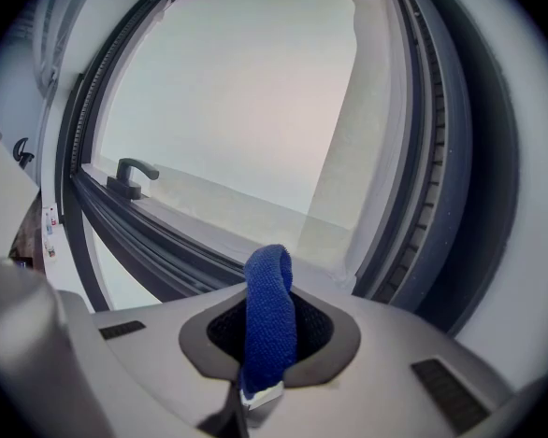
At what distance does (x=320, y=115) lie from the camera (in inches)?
4.82

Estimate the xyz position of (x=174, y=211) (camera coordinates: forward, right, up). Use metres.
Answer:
(0.182, -0.146, 0.010)

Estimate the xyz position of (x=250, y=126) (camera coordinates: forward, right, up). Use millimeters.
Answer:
(141, -27, 105)

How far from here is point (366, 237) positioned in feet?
0.379

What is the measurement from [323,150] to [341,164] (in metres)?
0.024

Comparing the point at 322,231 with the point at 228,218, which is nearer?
the point at 322,231

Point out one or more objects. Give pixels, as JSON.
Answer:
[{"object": "cloth", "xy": [268, 308]}]

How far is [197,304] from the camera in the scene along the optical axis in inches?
2.47

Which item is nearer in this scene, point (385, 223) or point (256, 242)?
point (385, 223)

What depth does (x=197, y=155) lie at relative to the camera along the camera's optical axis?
162mm

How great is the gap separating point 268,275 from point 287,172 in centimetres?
10.5

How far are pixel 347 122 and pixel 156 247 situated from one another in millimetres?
236

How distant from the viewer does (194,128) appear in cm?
15.7

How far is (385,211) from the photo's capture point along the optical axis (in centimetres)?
9.5

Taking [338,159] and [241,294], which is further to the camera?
[338,159]

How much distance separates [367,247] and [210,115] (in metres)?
0.231

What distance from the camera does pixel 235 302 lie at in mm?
74

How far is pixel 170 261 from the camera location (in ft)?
0.381
